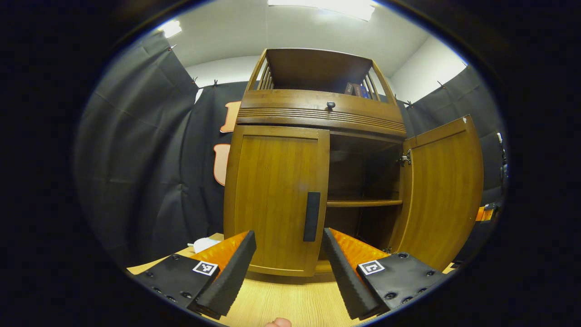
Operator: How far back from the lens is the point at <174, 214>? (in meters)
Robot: 0.695 meters
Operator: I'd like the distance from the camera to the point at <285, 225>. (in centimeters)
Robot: 35.9 centimeters
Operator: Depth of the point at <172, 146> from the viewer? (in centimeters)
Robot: 76.4 centimeters
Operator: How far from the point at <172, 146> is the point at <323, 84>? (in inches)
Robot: 44.6 inches
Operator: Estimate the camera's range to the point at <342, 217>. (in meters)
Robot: 0.705 meters
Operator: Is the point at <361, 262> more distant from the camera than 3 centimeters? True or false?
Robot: True
